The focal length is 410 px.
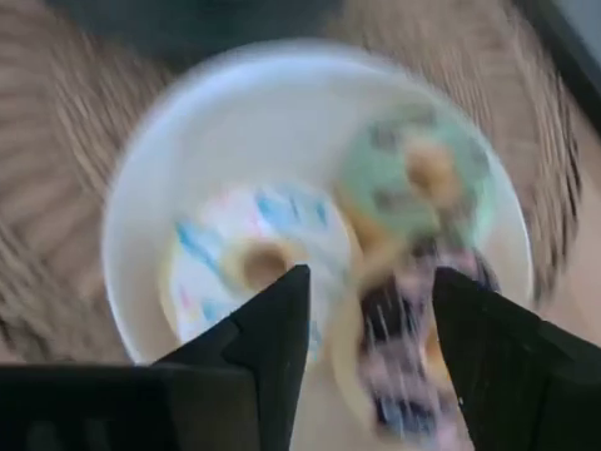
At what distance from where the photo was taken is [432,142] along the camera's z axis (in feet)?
0.645

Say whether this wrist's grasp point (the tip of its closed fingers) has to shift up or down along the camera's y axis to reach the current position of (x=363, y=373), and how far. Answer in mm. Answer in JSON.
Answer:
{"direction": "down", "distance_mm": 30}

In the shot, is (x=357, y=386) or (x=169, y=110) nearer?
(x=357, y=386)

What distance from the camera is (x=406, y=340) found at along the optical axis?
0.133 metres

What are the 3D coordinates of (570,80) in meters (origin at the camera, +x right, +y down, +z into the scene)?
(0.194, -0.104, 0.275)

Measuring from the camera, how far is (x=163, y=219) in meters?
0.185

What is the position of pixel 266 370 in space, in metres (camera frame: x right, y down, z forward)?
(-0.005, 0.022, 0.063)

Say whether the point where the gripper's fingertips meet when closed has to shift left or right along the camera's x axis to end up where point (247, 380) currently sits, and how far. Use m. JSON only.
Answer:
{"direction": "left", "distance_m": 0.028}

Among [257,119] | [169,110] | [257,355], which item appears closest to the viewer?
[257,355]

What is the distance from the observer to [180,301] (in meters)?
0.150

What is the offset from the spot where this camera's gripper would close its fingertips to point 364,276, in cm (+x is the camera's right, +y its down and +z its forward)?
(0.3, 0.0, 3.6)

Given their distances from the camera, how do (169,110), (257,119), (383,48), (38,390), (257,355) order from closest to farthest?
(38,390), (257,355), (169,110), (257,119), (383,48)

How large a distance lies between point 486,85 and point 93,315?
0.856 ft

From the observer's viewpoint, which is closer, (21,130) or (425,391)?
(425,391)

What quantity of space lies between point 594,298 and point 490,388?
20.6 centimetres

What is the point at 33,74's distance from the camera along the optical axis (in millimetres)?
208

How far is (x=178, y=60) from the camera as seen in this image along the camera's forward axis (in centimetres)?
22.5

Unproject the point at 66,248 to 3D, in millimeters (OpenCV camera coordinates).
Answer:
(-100, 10, 184)

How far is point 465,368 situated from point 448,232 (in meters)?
0.103

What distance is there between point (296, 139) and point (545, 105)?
0.183 meters

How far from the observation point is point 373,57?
9.82 inches

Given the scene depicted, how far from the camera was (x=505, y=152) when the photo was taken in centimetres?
24.6

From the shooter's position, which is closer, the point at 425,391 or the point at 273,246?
the point at 425,391

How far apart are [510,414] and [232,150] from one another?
6.63 inches

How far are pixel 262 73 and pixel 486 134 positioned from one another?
0.469ft

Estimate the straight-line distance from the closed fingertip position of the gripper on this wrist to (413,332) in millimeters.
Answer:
36

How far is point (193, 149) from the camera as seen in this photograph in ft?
0.649
